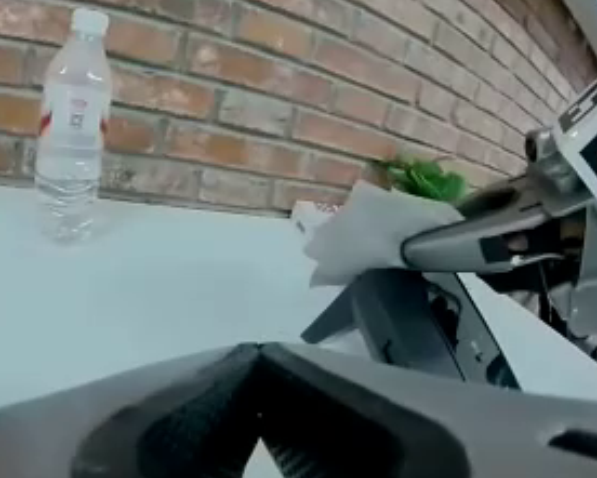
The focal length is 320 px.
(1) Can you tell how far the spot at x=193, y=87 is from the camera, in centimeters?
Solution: That's 38.1 cm.
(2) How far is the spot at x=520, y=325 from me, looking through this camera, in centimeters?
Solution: 46.5 cm.
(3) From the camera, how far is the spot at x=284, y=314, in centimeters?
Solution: Estimated at 33.1 cm.
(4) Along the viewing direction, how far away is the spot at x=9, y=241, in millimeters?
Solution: That's 251 mm.
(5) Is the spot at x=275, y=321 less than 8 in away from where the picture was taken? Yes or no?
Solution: No.
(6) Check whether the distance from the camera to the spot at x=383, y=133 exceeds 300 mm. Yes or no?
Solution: Yes.
